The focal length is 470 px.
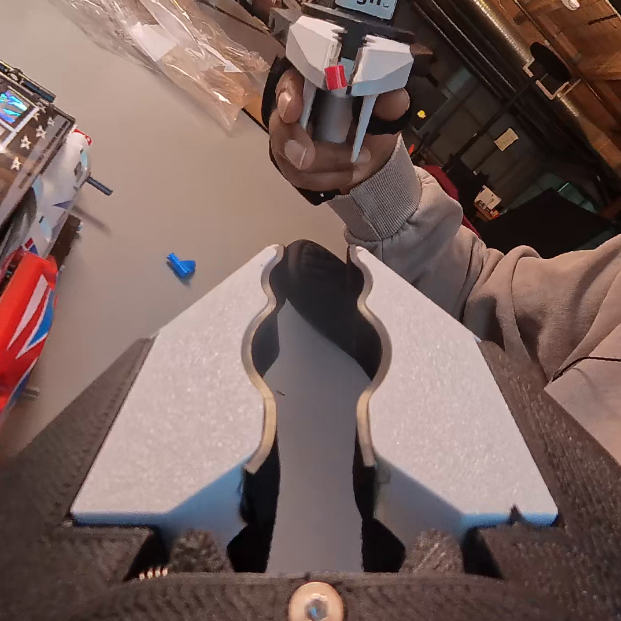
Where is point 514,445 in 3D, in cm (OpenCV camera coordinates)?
(3.2, 2.1, 7.4)

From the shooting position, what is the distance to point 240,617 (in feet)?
0.168

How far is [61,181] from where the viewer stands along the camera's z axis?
188 mm

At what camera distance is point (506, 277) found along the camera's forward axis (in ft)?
1.352

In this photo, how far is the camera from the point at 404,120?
10.26 inches

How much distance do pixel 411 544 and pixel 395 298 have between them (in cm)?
5.3

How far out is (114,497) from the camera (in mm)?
67

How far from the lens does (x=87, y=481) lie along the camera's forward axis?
0.069 meters

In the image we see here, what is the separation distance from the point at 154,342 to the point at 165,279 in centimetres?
18.9

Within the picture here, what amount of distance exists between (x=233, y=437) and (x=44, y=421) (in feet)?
0.411

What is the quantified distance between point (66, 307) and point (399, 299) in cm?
16.5

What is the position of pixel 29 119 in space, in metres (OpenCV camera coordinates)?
(-0.094, -0.064, 0.155)

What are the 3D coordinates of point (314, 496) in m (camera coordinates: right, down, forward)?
(0.002, 0.093, 0.238)

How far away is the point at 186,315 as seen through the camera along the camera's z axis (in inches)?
4.03

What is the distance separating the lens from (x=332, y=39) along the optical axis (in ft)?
0.663

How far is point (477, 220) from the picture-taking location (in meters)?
4.872
